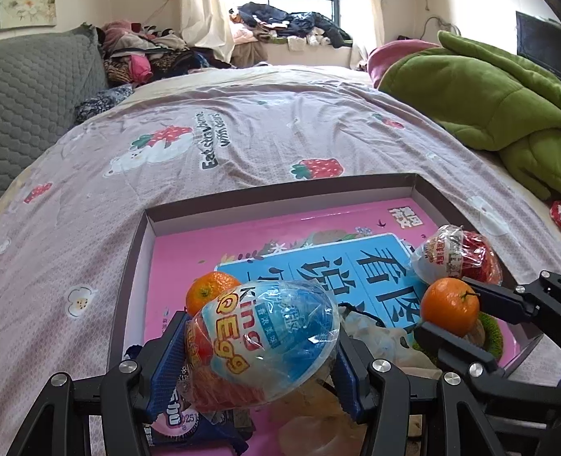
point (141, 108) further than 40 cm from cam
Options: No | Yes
Yes
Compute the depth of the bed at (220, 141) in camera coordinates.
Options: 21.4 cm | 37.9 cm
37.9 cm
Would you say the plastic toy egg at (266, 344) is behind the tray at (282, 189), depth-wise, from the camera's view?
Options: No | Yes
No
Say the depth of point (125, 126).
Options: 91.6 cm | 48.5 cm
48.5 cm
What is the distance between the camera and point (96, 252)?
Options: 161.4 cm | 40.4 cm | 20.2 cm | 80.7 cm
20.2 cm
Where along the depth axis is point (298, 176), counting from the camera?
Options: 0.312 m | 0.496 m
0.312 m
